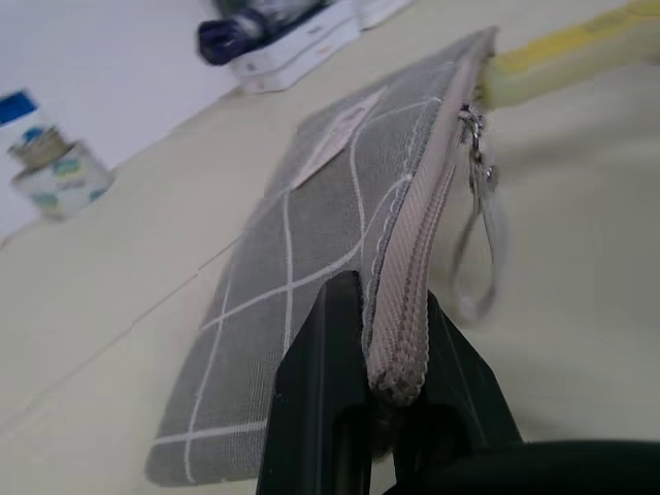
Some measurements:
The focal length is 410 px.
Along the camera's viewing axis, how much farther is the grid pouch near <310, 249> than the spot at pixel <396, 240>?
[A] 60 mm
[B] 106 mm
[A]
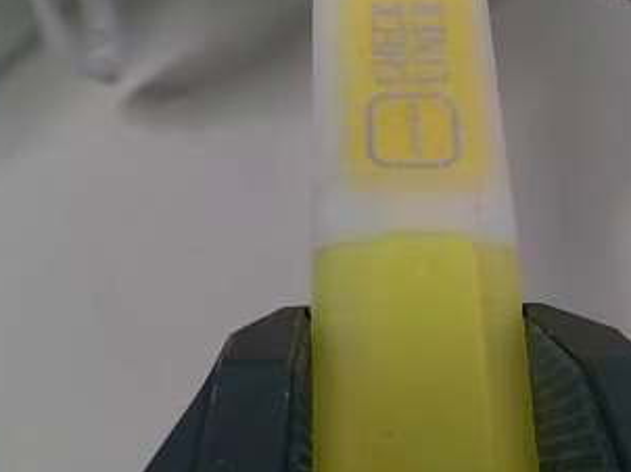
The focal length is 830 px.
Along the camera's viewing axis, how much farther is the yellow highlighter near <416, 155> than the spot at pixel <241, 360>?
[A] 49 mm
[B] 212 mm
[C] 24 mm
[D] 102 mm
[C]
